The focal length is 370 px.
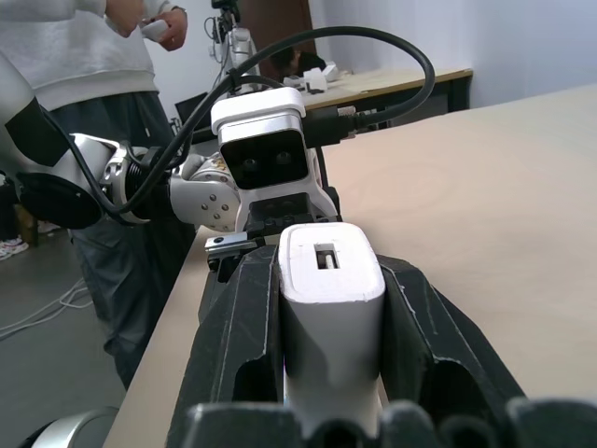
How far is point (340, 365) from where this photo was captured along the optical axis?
0.254 feet

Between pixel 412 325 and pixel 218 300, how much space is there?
1.40 inches

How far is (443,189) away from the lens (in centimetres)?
41.7

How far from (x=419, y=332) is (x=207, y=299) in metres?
0.14

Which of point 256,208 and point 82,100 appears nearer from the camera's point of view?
point 256,208

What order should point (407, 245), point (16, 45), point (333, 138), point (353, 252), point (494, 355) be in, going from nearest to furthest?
point (494, 355), point (353, 252), point (333, 138), point (407, 245), point (16, 45)

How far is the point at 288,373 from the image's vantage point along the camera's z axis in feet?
0.26

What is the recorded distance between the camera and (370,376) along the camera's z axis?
80mm

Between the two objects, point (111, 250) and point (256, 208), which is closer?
point (256, 208)

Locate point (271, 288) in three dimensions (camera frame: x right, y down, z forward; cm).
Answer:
(-0.4, 1.3, 7.2)

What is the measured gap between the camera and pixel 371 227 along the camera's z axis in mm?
367

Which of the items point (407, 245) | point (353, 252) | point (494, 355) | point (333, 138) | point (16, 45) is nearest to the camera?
point (494, 355)

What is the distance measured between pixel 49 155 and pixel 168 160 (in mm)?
155

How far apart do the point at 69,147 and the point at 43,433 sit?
0.25 meters

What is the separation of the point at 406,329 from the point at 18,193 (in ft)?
1.12

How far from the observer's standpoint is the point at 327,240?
0.289ft

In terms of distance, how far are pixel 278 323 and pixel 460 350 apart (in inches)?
1.25

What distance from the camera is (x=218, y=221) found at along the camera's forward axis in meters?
0.31

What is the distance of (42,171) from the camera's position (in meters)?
0.30

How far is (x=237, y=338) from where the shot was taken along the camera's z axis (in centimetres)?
6.0

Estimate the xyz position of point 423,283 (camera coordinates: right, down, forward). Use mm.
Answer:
(26, 12, 73)

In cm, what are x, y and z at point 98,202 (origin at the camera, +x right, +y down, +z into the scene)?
(-16.6, -1.8, 31.2)

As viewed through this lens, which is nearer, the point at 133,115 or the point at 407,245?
the point at 407,245
